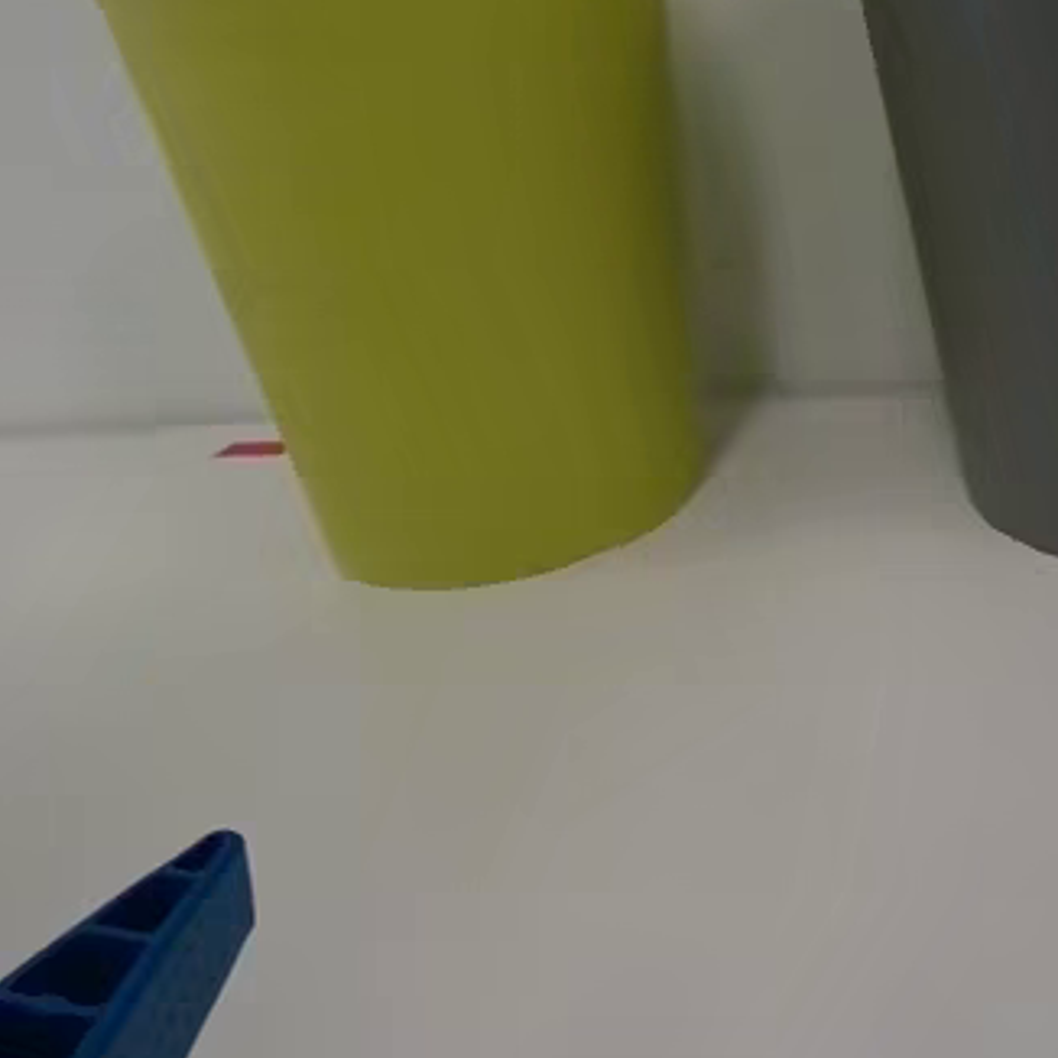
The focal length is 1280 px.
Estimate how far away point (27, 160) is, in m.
0.692
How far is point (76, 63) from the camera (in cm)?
65.4
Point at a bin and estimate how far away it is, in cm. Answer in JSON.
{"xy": [439, 199], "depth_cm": 40.0}
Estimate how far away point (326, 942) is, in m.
0.296
